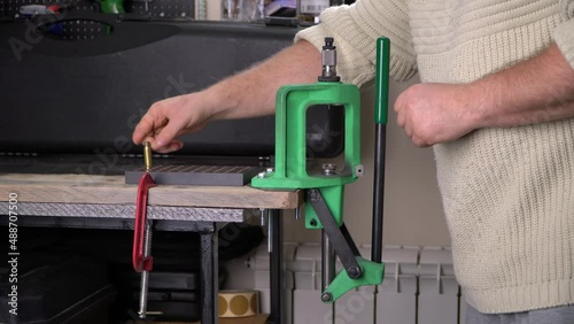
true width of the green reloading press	0.25 meters
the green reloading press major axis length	0.50 meters
